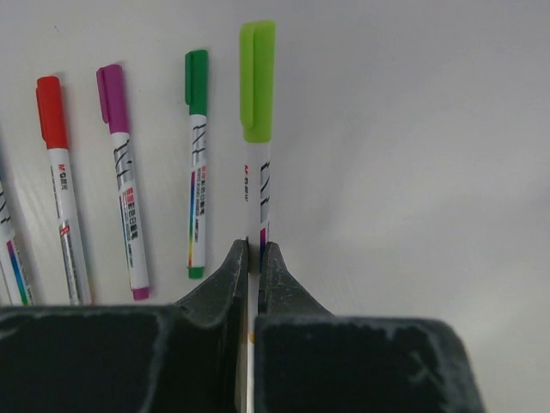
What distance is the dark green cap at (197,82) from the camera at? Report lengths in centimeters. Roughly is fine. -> 20 centimeters
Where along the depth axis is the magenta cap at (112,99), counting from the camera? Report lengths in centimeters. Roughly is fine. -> 20 centimeters
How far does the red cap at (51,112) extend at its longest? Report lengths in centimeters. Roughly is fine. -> 4 centimeters
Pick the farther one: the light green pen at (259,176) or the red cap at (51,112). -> the red cap
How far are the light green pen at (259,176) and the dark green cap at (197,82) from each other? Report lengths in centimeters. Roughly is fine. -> 10 centimeters
